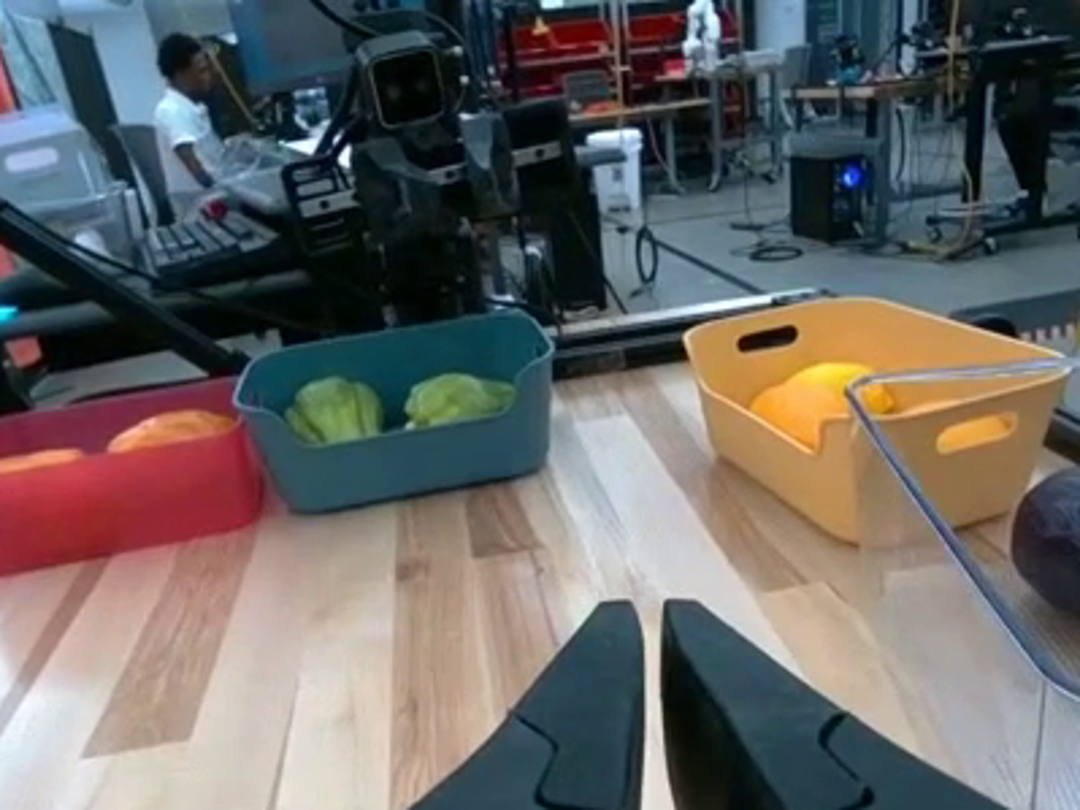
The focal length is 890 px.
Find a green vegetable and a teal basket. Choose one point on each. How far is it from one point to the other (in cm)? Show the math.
Green vegetable: pixel (334, 410), depth ≈ 59.4 cm
Teal basket: pixel (407, 461), depth ≈ 55.6 cm
Gap in the image plane ≈ 6.7 cm
Depth gap = 59.4 − 55.6 = 3.8 cm
Total distance = √(gap in the image plane² + depth gap²) = √(6.7² + 3.8²) = 7.7 cm
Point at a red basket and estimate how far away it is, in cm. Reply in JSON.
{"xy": [101, 505], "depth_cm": 53.1}
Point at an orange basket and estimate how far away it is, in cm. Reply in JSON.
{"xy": [751, 350], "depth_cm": 58.8}
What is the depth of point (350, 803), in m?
0.33
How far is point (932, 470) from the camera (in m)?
0.43
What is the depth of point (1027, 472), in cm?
44.9
